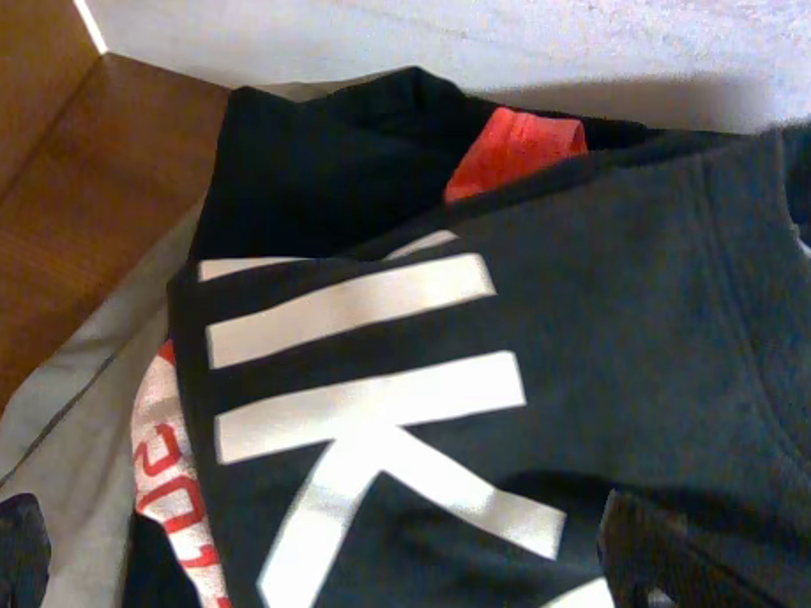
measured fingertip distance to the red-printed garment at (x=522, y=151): 7 inches.
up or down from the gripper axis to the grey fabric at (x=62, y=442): Down.
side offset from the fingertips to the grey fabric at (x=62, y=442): 5 inches left.
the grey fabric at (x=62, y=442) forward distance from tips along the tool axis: 5 inches.
